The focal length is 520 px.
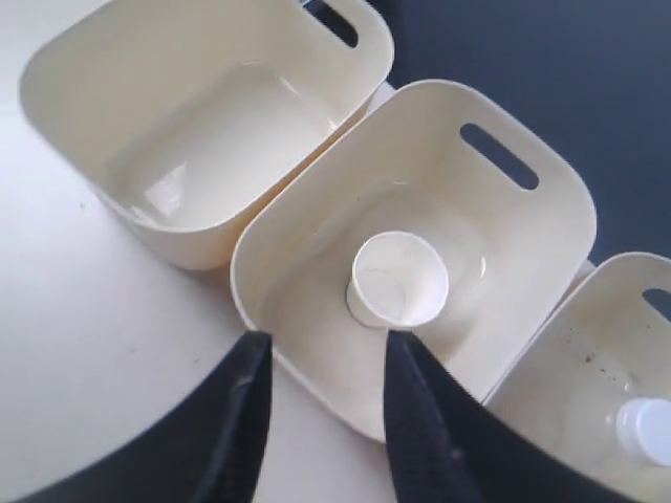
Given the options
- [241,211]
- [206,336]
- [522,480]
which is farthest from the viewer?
[206,336]

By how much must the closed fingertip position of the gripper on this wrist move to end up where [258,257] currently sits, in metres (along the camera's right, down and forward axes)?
(-0.054, -0.012, 0.254)

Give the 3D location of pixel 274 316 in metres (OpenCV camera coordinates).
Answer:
(-0.052, 0.076, 0.445)

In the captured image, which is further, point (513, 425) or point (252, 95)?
point (252, 95)

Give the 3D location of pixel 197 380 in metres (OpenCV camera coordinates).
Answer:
(-0.111, 0.123, 0.422)

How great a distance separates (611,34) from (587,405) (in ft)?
1.016

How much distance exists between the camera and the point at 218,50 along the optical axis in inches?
18.99

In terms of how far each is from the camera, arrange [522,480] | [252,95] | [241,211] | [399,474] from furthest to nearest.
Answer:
[252,95] → [241,211] → [399,474] → [522,480]

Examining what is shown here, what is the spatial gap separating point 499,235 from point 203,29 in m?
0.318

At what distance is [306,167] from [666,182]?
0.973ft

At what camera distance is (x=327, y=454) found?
41.9 centimetres

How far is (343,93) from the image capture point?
0.479m

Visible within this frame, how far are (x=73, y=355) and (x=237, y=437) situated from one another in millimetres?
391

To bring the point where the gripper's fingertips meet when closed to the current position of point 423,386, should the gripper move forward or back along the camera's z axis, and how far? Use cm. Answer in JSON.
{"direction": "back", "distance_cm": 2.9}

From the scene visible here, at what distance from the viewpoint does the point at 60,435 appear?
39.4cm

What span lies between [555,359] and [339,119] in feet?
0.981

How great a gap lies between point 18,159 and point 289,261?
25.4 cm

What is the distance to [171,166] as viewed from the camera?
0.474 meters

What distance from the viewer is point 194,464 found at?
66 mm

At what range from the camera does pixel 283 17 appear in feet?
1.519

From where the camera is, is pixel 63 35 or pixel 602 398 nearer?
pixel 63 35

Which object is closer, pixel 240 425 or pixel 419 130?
pixel 240 425

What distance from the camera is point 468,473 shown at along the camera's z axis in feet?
0.216

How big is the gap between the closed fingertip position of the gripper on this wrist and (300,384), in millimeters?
329

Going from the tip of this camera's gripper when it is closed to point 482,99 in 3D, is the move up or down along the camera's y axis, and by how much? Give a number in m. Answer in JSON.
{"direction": "up", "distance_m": 0.129}

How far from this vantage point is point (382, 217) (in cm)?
49.3

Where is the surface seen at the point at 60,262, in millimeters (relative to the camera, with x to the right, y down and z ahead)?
(-228, 28, 435)
